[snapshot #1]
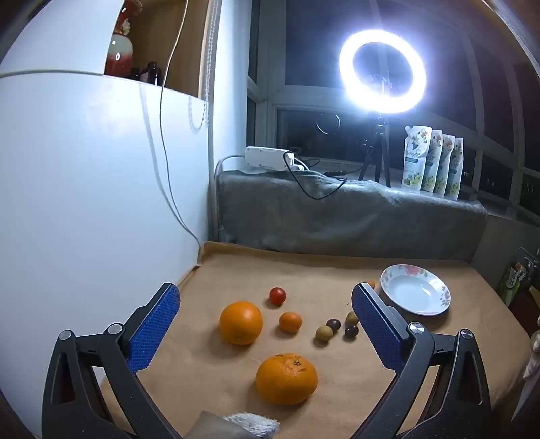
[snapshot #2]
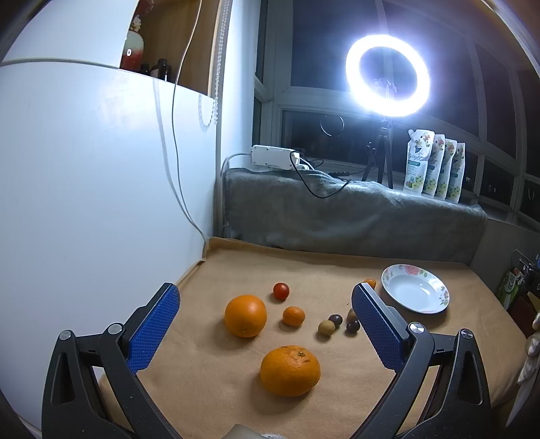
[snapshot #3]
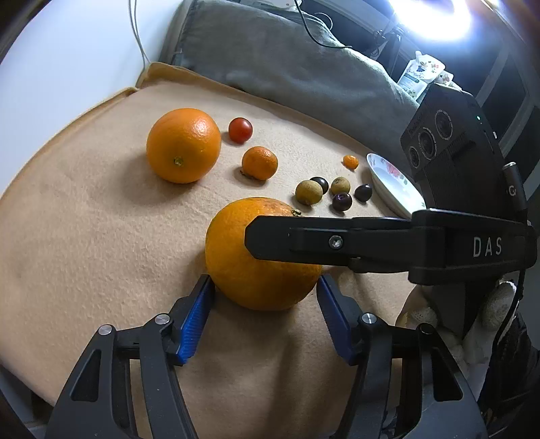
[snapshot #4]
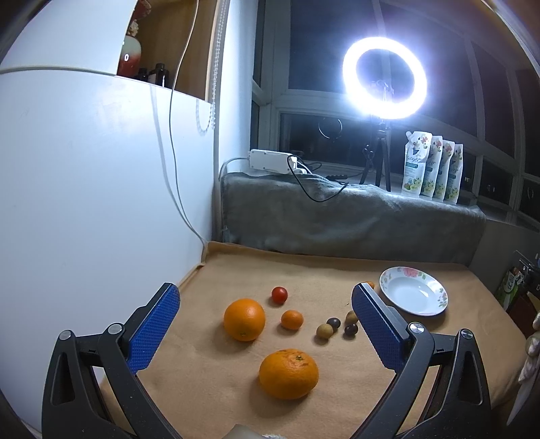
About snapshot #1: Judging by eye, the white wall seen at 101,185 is 18.7 centimetres from the camera.
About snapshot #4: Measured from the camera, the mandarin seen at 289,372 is 18.6 centimetres away.
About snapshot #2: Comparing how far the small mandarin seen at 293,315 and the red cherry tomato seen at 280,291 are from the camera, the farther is the red cherry tomato.
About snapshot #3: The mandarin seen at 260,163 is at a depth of 18.9 centimetres.
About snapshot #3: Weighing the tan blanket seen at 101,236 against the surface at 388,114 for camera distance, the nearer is the tan blanket seen at 101,236.
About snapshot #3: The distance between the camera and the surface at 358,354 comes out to 6.0 centimetres.
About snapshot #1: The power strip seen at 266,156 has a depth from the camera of 47.9 centimetres.
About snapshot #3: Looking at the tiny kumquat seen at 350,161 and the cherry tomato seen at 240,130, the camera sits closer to the cherry tomato.
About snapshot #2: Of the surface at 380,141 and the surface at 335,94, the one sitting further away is the surface at 335,94.
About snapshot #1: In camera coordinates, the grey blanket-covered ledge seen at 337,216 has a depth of 45.1 centimetres.
